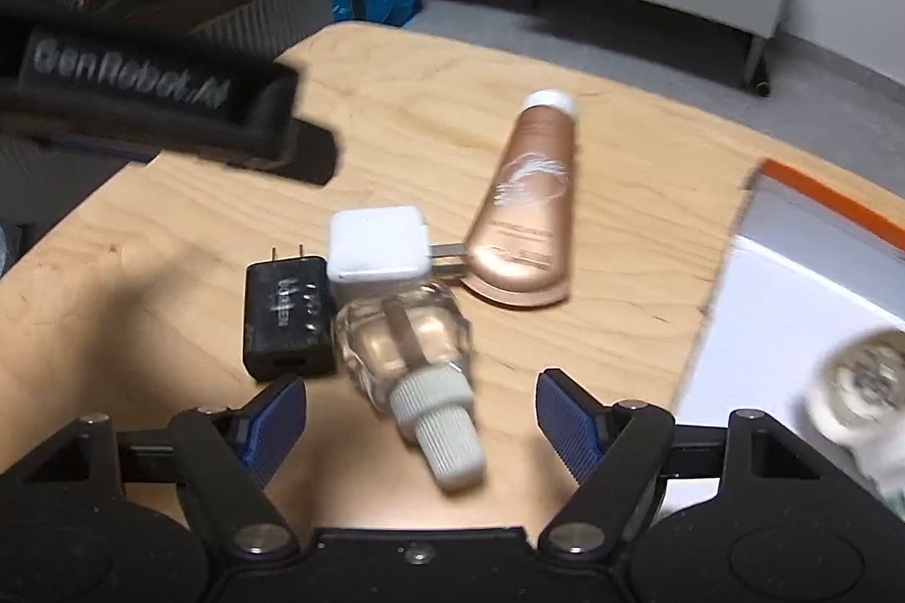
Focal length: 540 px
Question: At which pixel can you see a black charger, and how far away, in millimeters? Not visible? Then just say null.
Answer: [286, 324], 195 millimetres

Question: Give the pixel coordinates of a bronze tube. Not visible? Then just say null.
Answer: [525, 202]

